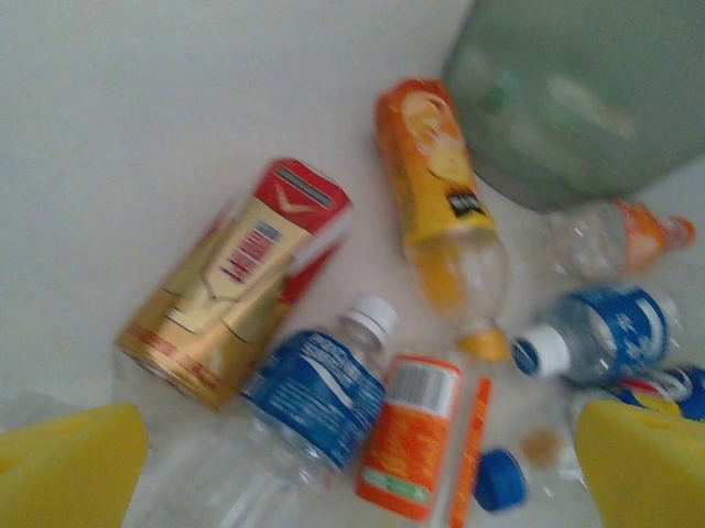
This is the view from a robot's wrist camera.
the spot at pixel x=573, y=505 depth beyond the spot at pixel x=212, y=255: 5.4 centimeters
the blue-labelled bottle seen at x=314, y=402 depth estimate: 20.4 centimeters
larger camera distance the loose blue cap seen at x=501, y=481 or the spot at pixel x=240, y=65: the spot at pixel x=240, y=65
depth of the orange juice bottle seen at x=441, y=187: 27.8 centimeters
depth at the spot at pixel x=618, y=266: 31.7 centimeters
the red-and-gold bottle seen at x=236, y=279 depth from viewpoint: 21.4 centimeters
